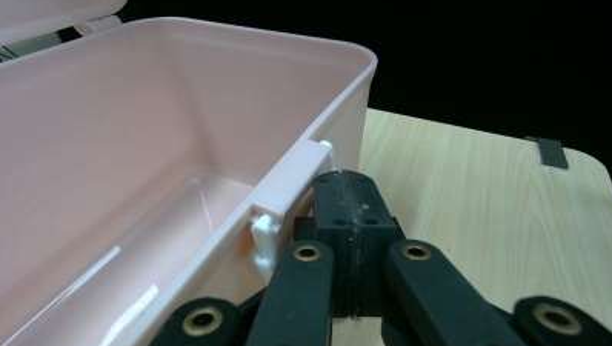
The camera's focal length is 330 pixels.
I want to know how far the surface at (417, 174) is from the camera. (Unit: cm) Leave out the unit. 29.0
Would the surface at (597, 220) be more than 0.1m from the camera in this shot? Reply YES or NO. YES
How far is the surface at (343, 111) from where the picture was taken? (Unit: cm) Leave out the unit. 12.7
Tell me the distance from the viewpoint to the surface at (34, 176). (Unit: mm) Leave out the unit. 183
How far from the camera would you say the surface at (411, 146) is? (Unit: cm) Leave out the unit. 32.3
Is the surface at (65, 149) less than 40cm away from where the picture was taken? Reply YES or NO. YES
